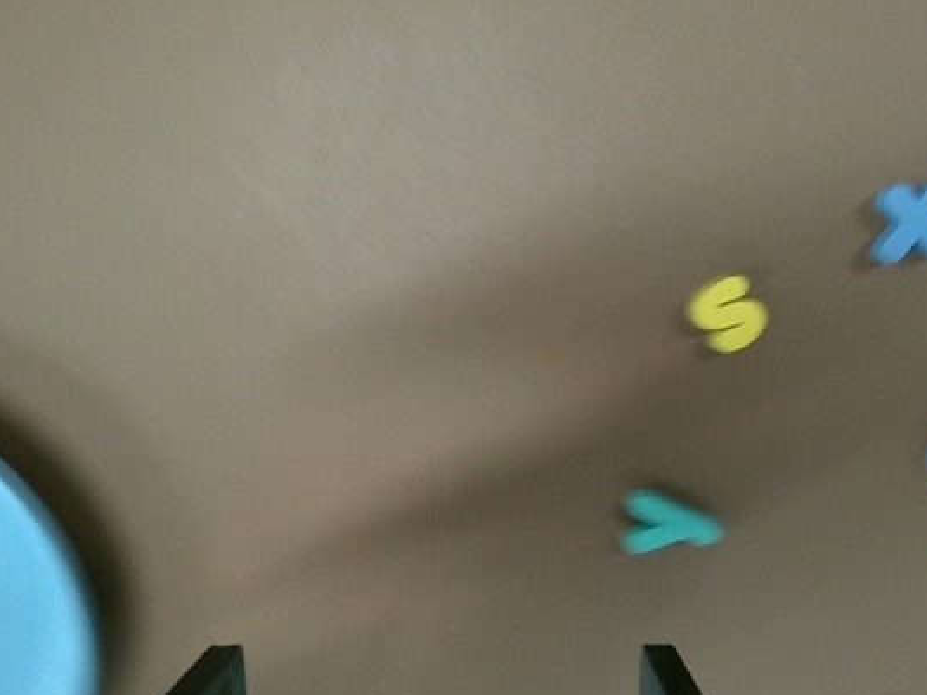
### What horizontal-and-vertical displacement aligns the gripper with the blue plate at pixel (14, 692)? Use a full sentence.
To center the blue plate on the tool axis, the gripper moves 0.178 metres to the left and 0.061 metres down.

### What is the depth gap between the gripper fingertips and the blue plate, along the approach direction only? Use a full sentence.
Moving straight along its axis, the tool tip reaches the level of the blue plate after 0.096 metres.

